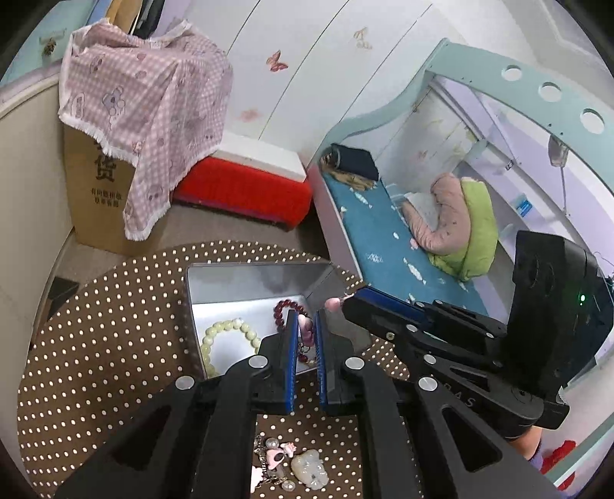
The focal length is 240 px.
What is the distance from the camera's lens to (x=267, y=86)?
1.081 m

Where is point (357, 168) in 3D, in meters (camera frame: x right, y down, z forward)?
(0.292, -0.523, 1.315)

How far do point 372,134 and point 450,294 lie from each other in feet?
3.708

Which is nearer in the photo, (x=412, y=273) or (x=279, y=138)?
(x=412, y=273)

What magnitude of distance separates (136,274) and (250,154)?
1098 mm

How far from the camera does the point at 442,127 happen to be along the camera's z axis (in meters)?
1.381

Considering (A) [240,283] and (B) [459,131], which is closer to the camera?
(A) [240,283]

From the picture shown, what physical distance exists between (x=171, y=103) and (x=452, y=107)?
1746 millimetres

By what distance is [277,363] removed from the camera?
8.3 cm

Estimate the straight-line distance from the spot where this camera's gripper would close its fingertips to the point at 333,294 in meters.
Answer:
0.111

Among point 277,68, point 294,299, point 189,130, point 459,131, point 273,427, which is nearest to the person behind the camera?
point 273,427

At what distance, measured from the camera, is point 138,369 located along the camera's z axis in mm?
142

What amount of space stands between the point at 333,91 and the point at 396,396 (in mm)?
1508

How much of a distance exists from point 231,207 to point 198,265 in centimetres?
119.4

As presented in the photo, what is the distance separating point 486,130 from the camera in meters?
1.332

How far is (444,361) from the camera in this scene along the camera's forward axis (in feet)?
0.323

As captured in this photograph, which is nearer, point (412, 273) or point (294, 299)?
point (294, 299)

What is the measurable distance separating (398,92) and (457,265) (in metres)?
1.165

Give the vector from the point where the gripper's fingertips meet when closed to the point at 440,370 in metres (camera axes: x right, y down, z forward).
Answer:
(0.064, 0.019, -0.039)

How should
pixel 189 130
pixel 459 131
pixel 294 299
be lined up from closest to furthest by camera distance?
1. pixel 294 299
2. pixel 189 130
3. pixel 459 131

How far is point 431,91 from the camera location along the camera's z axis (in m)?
1.159

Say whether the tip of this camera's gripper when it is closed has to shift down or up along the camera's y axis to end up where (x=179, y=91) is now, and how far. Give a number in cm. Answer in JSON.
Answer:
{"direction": "up", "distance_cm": 49.8}

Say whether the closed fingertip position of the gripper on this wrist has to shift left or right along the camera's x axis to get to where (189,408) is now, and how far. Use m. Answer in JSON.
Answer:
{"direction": "left", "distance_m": 0.036}

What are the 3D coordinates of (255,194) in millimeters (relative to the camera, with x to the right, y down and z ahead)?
(-286, -340, 1232)

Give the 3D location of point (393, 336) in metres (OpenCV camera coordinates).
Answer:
(0.051, 0.046, 0.129)

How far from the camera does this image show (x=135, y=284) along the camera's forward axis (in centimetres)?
18.6

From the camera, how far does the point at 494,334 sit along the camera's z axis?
0.133 metres
